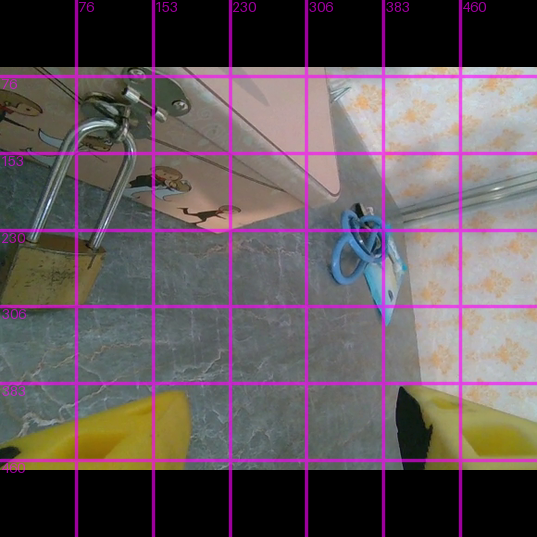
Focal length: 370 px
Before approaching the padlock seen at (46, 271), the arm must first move 8.7 cm left and 1.7 cm up.
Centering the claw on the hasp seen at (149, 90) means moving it 4.4 cm left and 7.4 cm up.
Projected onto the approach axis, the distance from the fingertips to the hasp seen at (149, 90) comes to 5.1 cm.
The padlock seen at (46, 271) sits 12.5 cm from the camera.
